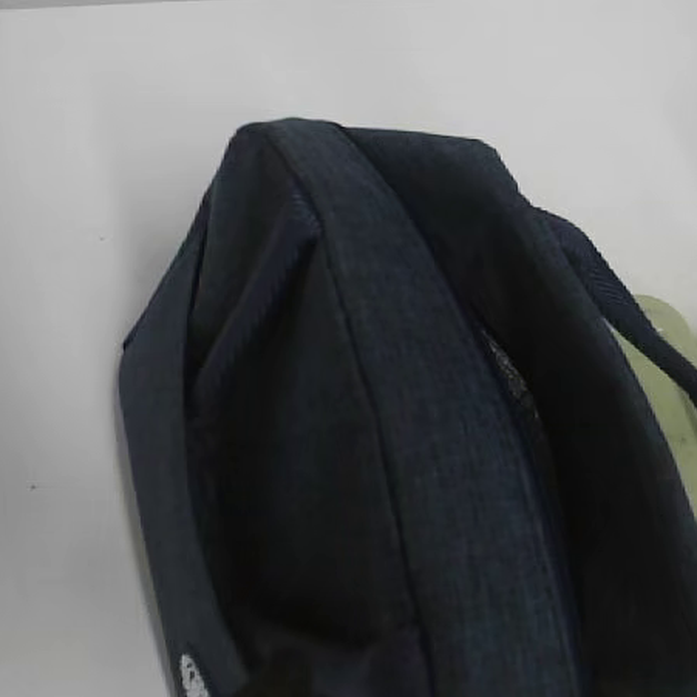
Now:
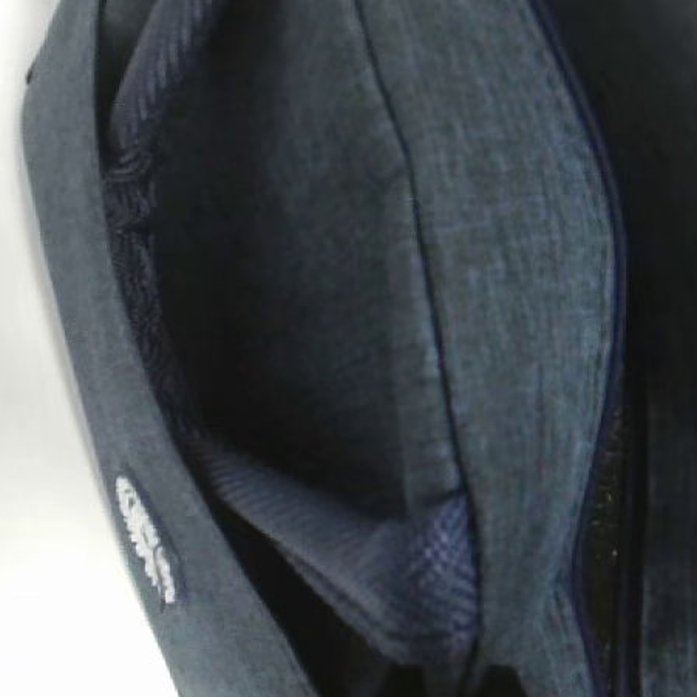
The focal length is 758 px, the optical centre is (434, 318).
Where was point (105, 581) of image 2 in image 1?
out of view
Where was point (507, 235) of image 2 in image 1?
[448, 423]
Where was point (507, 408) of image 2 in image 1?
[451, 547]
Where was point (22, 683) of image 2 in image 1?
out of view
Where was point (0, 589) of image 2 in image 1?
out of view
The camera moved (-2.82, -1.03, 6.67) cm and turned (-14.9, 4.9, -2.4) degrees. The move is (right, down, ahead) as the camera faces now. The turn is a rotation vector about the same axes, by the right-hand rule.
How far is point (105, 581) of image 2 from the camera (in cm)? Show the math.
Match in image 1: out of view, so can't triangulate
Depth by eye ≈ 27.4 cm
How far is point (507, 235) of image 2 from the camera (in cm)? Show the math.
Match in image 1: (448, 423)
Lens distortion: small
Corrected for the turn = (448, 423) rotated by (14.9, -4.9, 2.4) degrees = (383, 224)
Parallax in x = 383 - 507 = -124 px
Pixels from centre = 383 - 434 = -51 px
Depth = (focal length · move right - pixels from centre · move ahead) / parallax = (758 · (-2.82) - (-51) · 6.67) / (-124) = (-2137.56 - (-340.17)) / (-124) = -1797.39 / (-124) = 14.5 cm
